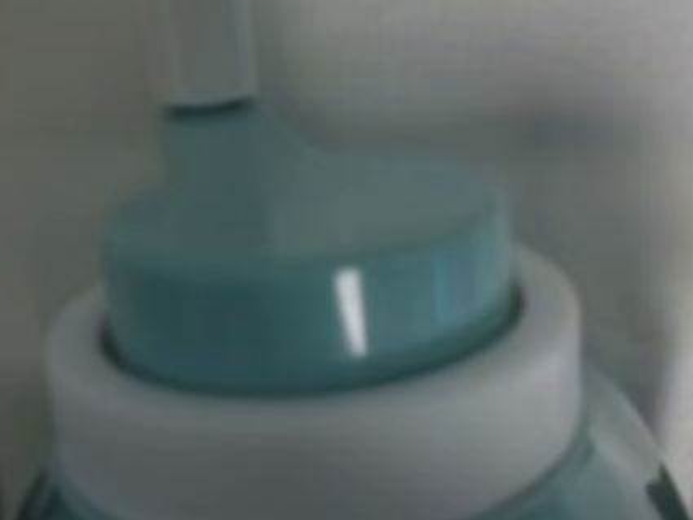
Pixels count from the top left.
Q1. What depth would a depth sensor at the camera report for the spot at pixel (x=649, y=123)?
A1. 4.6 in.

Q2. What depth would a depth sensor at the camera report for the spot at pixel (x=563, y=18)?
A2. 4.4 in.

Q3. What depth would a depth sensor at the camera report for the spot at pixel (x=493, y=5)?
A3. 4.4 in.

Q4. What depth would a depth sensor at the camera report for the spot at pixel (x=141, y=175)?
A4. 4.7 in.

Q5. What depth would a depth sensor at the camera report for the spot at pixel (x=54, y=129)?
A5. 4.6 in.

Q6. What depth would a depth sensor at the camera report for the spot at pixel (x=176, y=150)?
A6. 4.6 in.

Q7. Please report the distance between the lens and the spot at pixel (x=586, y=118).
A7. 4.6 in.

